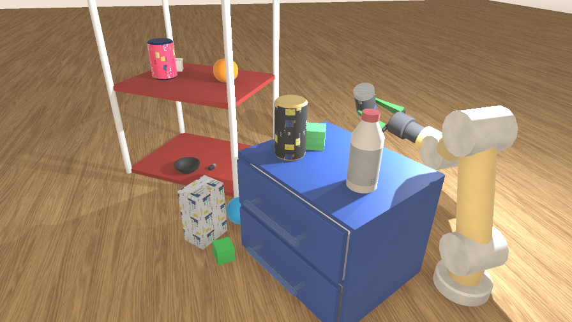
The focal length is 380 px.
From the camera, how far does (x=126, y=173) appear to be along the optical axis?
1.214 meters

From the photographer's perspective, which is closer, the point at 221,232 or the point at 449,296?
the point at 449,296

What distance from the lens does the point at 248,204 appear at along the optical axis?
0.746 meters

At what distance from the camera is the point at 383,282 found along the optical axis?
2.451ft

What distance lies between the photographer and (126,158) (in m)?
1.186

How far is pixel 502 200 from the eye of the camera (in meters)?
1.112

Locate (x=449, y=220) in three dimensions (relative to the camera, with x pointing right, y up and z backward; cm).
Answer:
(44.7, -16.3, -102.4)

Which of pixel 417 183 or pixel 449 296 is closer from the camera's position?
pixel 417 183

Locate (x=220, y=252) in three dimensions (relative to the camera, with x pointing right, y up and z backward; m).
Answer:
(-0.149, -0.208, -0.851)

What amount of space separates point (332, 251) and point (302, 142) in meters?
0.234

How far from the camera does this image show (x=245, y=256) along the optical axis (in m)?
0.894

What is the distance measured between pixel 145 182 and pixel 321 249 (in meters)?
0.722

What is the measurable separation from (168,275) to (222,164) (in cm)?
47.7

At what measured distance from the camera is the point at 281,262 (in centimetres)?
78.5

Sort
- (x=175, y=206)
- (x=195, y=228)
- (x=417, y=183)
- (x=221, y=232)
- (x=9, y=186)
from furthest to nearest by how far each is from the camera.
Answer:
1. (x=9, y=186)
2. (x=175, y=206)
3. (x=221, y=232)
4. (x=195, y=228)
5. (x=417, y=183)

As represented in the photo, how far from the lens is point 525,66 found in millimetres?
2434

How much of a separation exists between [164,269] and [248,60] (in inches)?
72.68

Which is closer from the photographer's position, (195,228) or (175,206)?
(195,228)

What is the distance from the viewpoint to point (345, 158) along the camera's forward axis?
2.580ft

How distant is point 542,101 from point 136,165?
1.900 meters

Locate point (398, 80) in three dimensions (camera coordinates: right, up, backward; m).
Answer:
(0.637, 0.453, -2.120)

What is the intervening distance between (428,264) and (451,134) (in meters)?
0.336

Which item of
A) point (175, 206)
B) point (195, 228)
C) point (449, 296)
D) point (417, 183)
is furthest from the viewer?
point (175, 206)
